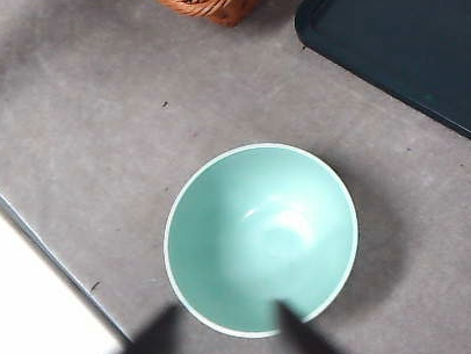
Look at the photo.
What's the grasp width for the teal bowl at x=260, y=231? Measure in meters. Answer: It measures about 0.118 m.
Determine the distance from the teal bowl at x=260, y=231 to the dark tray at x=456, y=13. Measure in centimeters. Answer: approx 20.9 cm
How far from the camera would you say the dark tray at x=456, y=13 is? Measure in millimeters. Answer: The depth is 375 mm.
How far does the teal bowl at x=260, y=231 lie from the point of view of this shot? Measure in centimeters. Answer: Roughly 36.5 cm from the viewpoint.
